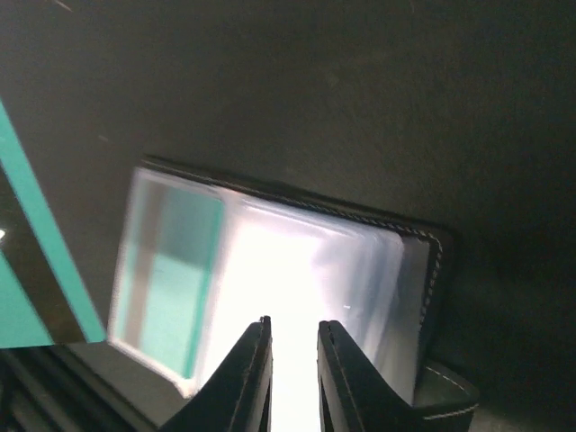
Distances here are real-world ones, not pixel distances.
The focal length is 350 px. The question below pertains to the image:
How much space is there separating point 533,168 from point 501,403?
69 mm

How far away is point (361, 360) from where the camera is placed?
67 mm

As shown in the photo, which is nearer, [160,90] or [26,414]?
[160,90]

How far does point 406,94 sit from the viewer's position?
0.385 feet

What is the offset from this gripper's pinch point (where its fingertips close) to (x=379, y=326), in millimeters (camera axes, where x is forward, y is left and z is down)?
(19, -28, 2)

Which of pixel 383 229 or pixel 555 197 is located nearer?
pixel 555 197

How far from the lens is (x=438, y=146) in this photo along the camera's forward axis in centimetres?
11.2

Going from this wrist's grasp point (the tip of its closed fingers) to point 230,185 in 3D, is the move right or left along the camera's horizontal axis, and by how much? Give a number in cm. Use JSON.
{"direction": "left", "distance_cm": 2.6}

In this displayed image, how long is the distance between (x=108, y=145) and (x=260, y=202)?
0.119m

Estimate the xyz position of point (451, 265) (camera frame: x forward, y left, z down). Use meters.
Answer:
(0.110, -0.052, 0.015)

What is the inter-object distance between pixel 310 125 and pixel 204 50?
0.234 feet

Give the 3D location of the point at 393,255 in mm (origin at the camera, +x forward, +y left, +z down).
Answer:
(115, -36, 12)

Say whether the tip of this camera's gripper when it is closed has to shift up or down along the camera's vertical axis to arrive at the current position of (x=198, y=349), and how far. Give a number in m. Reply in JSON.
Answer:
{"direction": "down", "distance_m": 0.027}

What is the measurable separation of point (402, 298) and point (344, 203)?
3.8 centimetres

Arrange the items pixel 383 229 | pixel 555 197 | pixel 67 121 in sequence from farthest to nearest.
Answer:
pixel 67 121 > pixel 383 229 > pixel 555 197

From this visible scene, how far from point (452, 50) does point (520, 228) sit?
0.058 meters

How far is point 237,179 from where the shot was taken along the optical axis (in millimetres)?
155

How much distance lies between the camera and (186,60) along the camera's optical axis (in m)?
0.172

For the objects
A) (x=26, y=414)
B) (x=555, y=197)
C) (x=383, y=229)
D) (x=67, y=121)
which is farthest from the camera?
(x=26, y=414)

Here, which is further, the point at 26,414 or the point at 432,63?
the point at 26,414

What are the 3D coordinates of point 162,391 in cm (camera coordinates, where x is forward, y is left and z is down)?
(18.0, 6.3, 9.0)

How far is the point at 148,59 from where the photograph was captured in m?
0.187

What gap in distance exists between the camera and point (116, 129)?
0.661 ft

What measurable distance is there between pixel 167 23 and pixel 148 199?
9.1 cm

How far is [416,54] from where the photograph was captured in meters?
0.116

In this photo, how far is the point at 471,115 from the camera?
0.352 feet

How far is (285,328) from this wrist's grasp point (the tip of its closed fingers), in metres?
0.040
